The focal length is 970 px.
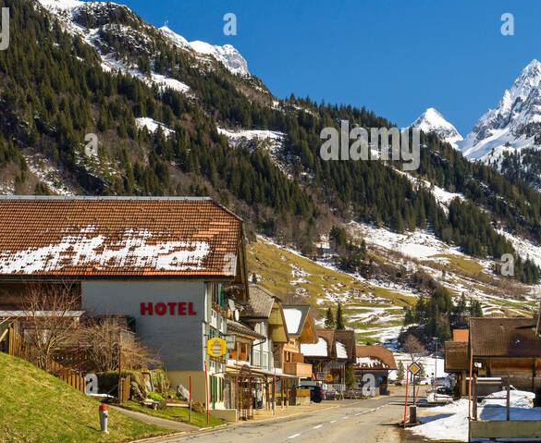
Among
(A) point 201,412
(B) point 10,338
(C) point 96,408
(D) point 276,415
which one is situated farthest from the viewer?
(D) point 276,415

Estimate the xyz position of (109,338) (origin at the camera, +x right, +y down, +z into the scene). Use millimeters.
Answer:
(-7947, 5786, 49890)

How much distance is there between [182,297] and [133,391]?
10.7m

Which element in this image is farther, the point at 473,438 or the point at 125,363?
the point at 125,363

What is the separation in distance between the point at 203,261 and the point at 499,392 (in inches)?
1092

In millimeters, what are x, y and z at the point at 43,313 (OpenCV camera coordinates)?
(-11319, 4608, 50479)

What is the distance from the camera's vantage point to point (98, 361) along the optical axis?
49.6 meters

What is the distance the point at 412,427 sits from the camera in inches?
1883

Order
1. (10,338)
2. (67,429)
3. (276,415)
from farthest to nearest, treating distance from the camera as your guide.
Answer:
(276,415) > (10,338) > (67,429)

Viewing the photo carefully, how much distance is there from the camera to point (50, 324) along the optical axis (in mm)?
49039

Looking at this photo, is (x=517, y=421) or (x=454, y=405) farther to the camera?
(x=454, y=405)

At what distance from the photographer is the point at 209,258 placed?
58.5 meters

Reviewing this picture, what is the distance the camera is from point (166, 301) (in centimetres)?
5744

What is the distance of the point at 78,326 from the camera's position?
51.1 metres

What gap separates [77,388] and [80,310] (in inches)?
609

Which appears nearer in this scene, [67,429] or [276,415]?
[67,429]

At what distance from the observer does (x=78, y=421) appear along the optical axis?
31.8 m

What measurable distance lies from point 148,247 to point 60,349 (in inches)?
478

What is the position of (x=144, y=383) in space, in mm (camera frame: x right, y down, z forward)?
(-6107, 7930, 49050)

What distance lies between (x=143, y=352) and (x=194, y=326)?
17.0ft

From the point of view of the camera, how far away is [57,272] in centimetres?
5883

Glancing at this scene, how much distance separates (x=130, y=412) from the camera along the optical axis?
43.3 m

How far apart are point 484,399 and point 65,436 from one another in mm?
42781
